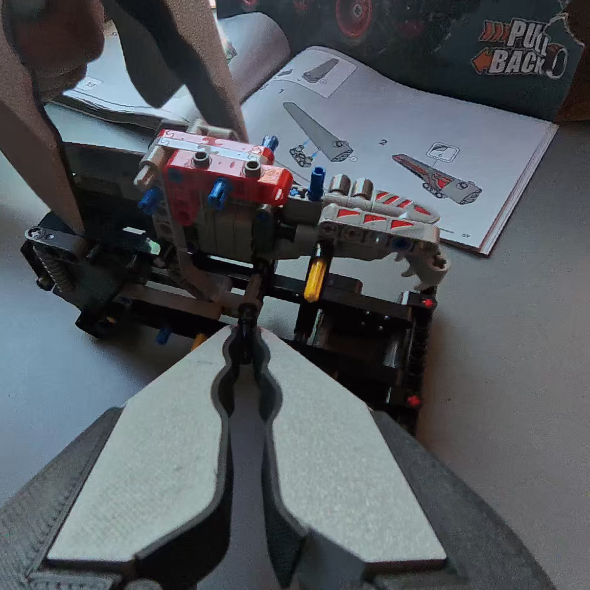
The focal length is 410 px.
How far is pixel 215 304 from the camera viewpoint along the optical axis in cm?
16.6

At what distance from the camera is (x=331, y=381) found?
106 millimetres

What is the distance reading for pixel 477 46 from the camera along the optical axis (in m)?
0.298

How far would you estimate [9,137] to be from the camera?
0.129 m

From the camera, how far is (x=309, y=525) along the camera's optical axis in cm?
6.4

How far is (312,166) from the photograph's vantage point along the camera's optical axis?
0.276 m

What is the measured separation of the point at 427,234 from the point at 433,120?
0.191m

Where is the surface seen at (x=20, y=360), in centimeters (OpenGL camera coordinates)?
(-14.0, -3.4, -19.1)

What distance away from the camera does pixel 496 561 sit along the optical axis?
62mm

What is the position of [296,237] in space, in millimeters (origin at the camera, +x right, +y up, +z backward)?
(-1, 18, -150)

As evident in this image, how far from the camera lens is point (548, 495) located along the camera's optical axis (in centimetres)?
15.6

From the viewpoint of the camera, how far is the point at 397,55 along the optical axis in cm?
32.4

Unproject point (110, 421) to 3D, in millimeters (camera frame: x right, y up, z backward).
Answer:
(-42, -28, -84)
